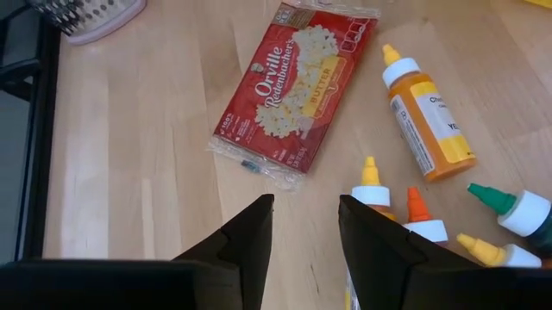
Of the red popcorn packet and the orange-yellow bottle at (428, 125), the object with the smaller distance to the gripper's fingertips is the orange-yellow bottle.
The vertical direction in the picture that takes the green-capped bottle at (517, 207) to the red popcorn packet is up.
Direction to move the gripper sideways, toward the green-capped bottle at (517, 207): right.
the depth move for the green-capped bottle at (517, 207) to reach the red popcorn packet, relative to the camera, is farther
